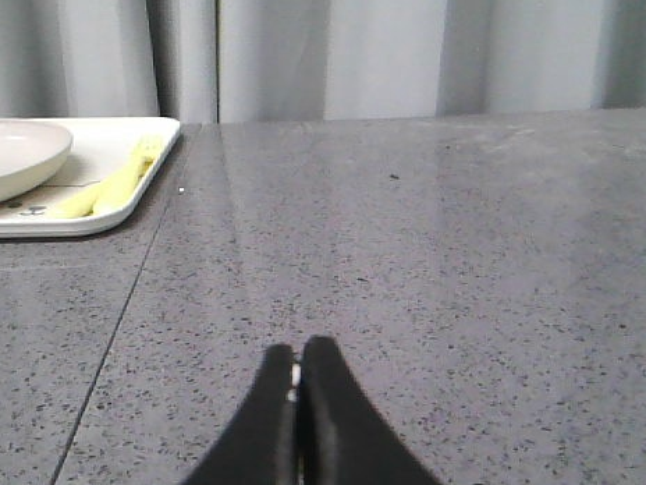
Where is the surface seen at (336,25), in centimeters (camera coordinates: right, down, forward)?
(1.4, -22.2, 69.4)

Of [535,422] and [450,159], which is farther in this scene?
[450,159]

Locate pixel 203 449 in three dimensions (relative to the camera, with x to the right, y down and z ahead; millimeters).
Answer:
(-44, 75, 254)

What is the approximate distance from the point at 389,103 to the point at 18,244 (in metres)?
0.419

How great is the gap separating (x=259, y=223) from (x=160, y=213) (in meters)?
0.072

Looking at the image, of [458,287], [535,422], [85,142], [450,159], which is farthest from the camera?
[85,142]

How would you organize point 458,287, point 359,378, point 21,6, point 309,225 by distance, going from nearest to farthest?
point 359,378 → point 458,287 → point 309,225 → point 21,6

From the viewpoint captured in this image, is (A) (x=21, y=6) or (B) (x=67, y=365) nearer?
(B) (x=67, y=365)

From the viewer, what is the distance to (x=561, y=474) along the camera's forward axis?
0.244 m

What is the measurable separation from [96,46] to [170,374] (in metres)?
0.477

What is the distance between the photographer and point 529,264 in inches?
15.50

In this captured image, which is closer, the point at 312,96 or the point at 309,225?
the point at 309,225

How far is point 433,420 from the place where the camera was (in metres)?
0.269

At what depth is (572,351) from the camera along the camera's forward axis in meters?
0.312

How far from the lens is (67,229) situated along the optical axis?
421 mm

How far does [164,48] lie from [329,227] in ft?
1.145

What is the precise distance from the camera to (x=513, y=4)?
0.698m

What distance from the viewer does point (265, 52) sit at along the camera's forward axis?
0.684m

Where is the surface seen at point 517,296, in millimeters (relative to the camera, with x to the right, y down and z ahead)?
(100, 27, 360)

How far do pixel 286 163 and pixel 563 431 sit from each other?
358 millimetres

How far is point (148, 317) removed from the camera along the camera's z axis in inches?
13.43

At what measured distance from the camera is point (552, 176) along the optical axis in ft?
1.752

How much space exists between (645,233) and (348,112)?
1.207ft
